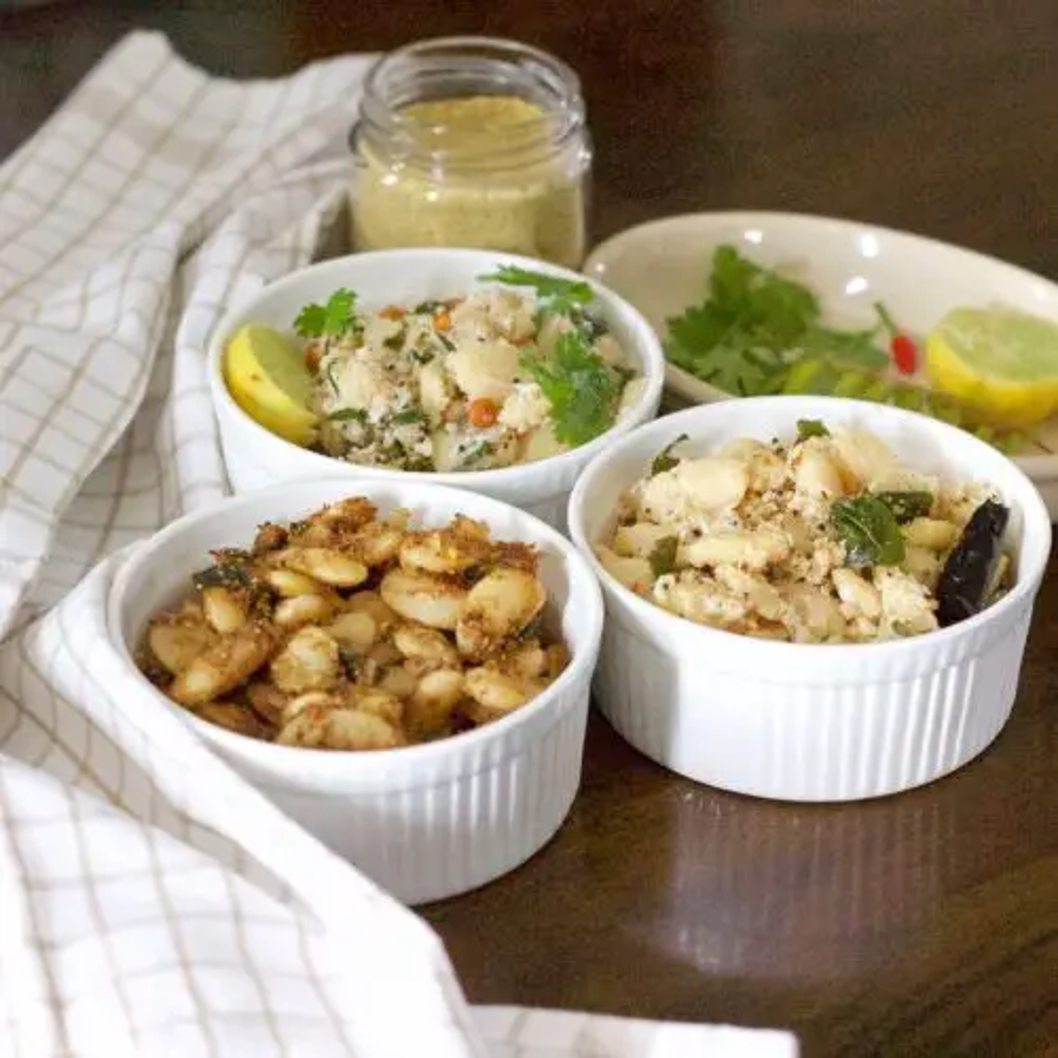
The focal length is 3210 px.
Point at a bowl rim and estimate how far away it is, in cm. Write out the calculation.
Location: (377, 756)
Endpoints: (111, 629), (597, 642)
Size in pixels = √((597 - 111)² + (642 - 629)²) = 486 px
Real size ≈ 9.4 cm
Depth = focal length × real size / size in pixels = 3210 × 9.4 / 486 = 62.1 cm
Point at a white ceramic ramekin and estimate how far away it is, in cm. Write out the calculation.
Location: (420, 783)
Endpoints: (166, 530), (555, 830)
Size in pixels = √((555 - 166)² + (830 - 530)²) = 491 px
Real size ≈ 9.7 cm
Depth = focal length × real size / size in pixels = 3210 × 9.7 / 491 = 63.4 cm
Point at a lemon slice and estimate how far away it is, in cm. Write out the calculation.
Location: (271, 381)
Endpoints: (242, 329), (305, 443)
Size in pixels = √((305 - 242)² + (443 - 329)²) = 130 px
Real size ≈ 3.0 cm
Depth = focal length × real size / size in pixels = 3210 × 3.0 / 130 = 74.1 cm
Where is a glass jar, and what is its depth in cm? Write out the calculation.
Location: (472, 151)
Endpoints: (354, 128), (589, 174)
Size in pixels = √((589 - 354)² + (174 - 128)²) = 239 px
Real size ≈ 5.9 cm
Depth = focal length × real size / size in pixels = 3210 × 5.9 / 239 = 79.2 cm
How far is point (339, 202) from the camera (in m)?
0.831
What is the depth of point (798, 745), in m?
0.656
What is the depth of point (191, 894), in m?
0.602
